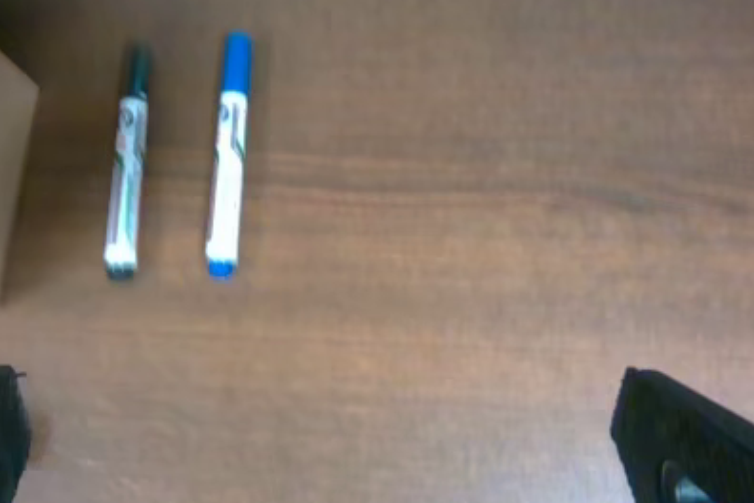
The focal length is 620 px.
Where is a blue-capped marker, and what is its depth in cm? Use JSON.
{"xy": [237, 71], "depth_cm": 35.0}
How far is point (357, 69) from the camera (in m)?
0.36
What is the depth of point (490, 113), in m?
0.35
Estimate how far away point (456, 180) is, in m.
0.34
